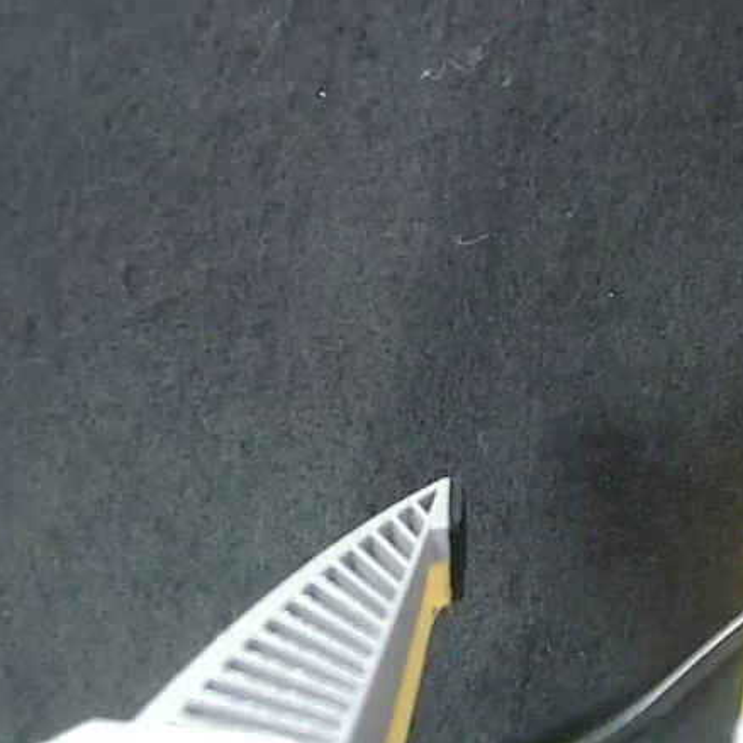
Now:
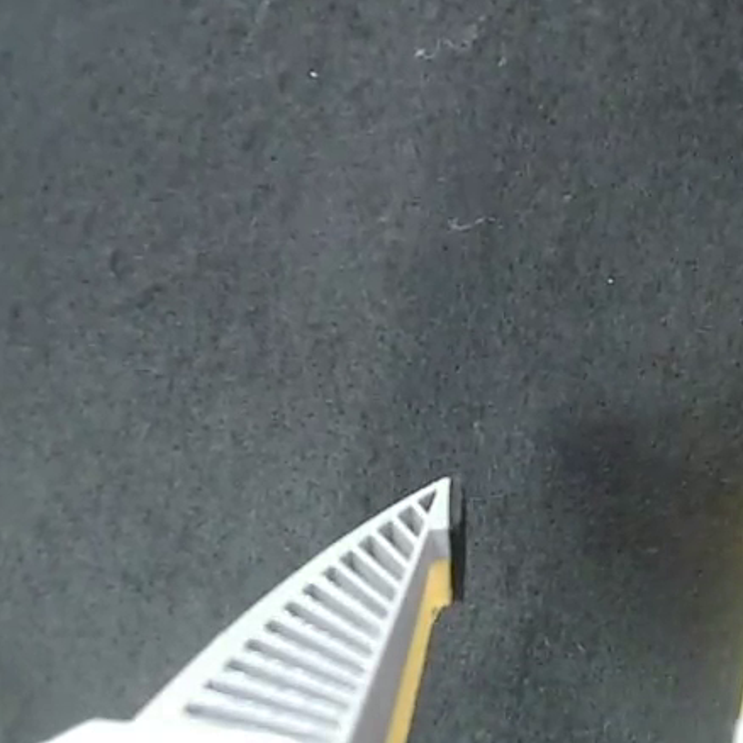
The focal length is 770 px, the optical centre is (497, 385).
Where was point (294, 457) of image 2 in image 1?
[302, 466]
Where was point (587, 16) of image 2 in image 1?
[589, 38]
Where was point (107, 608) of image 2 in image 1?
[118, 614]
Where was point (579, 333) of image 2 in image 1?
[580, 345]
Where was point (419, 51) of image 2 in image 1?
[426, 72]
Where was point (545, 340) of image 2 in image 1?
[547, 352]
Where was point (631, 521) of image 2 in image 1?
[632, 530]
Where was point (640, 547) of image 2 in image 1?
[640, 555]
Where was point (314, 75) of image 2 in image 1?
[323, 95]
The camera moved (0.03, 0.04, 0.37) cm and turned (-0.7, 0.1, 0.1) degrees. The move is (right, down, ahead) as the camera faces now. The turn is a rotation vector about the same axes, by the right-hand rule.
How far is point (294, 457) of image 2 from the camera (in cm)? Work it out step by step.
Same point in image 1: (302, 466)
Lens distortion: small
Corrected for the turn = (302, 466) rotated by (0.7, -0.1, -0.1) degrees = (301, 457)
Shift in x = 301 - 294 = 7 px, too small to triangulate
Depth ≈ 16.2 cm
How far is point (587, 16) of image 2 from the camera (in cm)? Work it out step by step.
Same point in image 1: (589, 38)
Lens distortion: small
Corrected for the turn = (589, 38) rotated by (0.7, -0.1, -0.1) degrees = (588, 27)
Shift in y = 27 - 16 = 11 px
Pixels from centre = 27 - 385 = -358 px
Depth = (focal length × move down - pixels from centre × move ahead) / shift = (770 × 0.04 - (-358) × 0.37) / 11 = (30.8 - (-132.46)) / 11 = 163.26 / 11 = 14.8 cm
